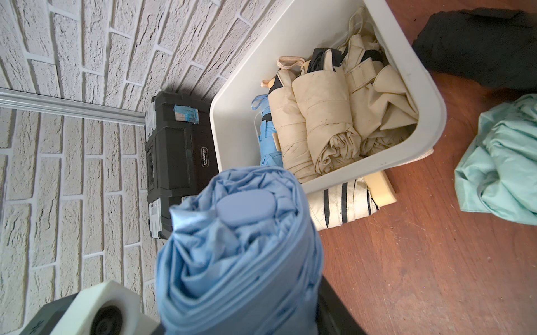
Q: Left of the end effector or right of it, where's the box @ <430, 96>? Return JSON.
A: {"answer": "right"}
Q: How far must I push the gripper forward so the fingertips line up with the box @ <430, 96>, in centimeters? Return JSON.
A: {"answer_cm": 7.7}
